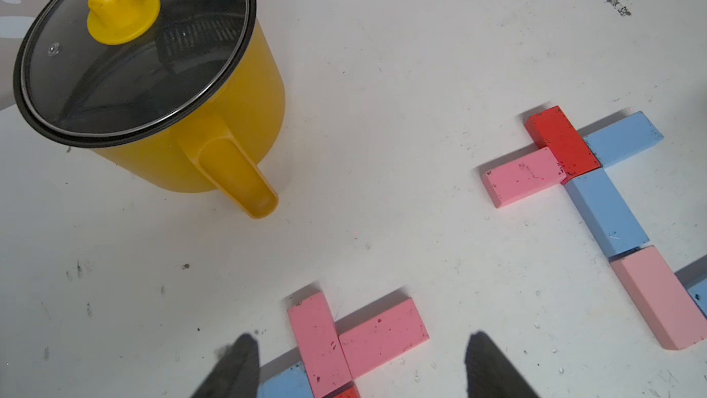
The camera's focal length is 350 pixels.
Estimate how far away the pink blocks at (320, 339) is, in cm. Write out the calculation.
Actual span ~ 2.9 cm
Opposite edges: (298, 347), (337, 334)
Apparent span = sqrt((337 - 298)**2 + (347 - 334)**2) = 41 px
Depth = focal length * actual span / apparent span = 350 * 2.9 / 41 = 24.8 cm
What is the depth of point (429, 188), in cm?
30.7
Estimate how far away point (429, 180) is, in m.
0.310
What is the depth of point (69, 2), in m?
0.258
